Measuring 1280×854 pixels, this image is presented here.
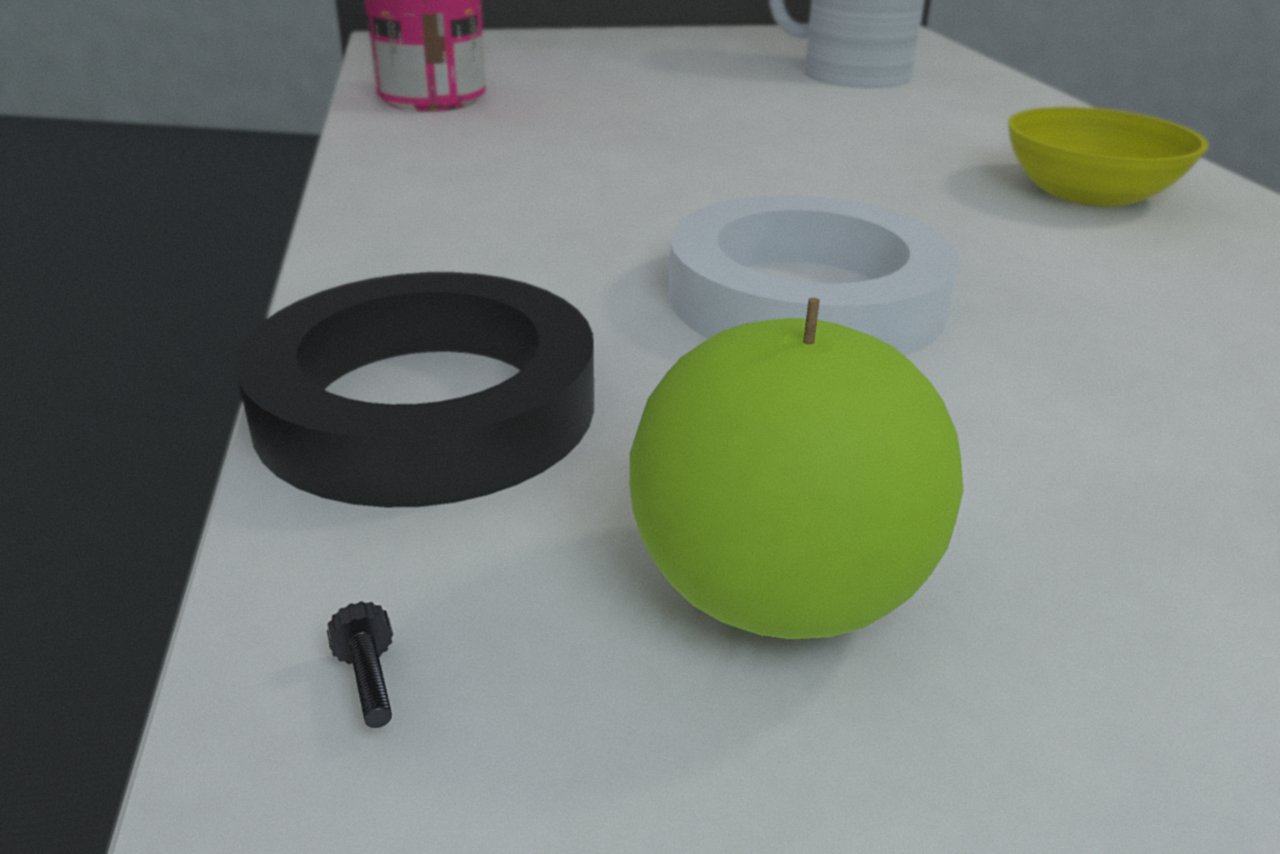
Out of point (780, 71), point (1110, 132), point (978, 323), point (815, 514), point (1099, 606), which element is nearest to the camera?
point (815, 514)

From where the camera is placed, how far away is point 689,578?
217 mm

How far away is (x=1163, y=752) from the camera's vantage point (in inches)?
8.41

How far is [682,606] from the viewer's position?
24.9 cm

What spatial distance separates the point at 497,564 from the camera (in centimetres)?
26.1

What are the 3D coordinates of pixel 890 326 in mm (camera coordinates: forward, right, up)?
(353, 90, 36)

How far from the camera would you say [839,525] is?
19.8cm

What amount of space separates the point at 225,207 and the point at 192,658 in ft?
8.958

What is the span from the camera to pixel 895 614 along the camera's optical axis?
248mm

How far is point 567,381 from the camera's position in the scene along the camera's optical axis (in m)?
0.296

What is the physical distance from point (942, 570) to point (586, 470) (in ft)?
0.349

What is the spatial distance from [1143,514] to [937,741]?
116mm

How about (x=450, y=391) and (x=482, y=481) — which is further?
(x=450, y=391)

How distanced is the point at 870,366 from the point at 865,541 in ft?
0.126

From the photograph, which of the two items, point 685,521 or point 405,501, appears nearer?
point 685,521

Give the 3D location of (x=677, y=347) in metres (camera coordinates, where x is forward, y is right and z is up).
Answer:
(0.366, 0.014, 0.030)

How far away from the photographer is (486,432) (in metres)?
0.276

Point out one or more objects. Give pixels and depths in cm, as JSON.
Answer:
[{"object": "bolt", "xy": [363, 647], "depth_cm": 22.2}]
